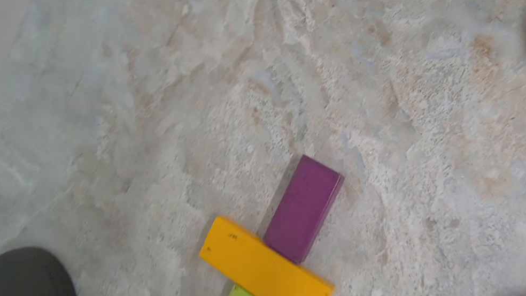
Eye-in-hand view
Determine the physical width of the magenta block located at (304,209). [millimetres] around 30 millimetres
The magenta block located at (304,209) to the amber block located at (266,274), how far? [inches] around 1.8 inches
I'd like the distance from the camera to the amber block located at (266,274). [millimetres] around 226 millimetres
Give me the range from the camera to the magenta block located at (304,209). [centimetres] around 22.4 centimetres
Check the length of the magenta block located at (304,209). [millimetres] around 59 millimetres
